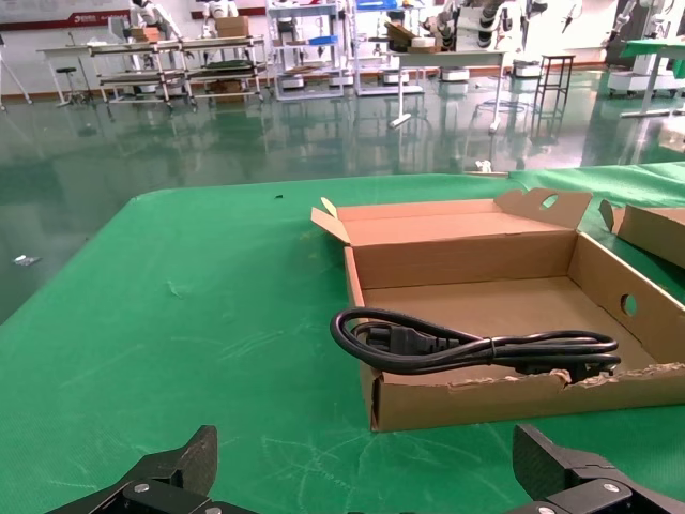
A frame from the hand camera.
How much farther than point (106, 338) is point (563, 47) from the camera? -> around 4.28m
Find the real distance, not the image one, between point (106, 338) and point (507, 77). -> around 5.37m
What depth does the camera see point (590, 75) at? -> around 5.16m
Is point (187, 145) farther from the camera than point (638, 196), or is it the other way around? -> point (187, 145)
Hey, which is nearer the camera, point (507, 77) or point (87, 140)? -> point (87, 140)
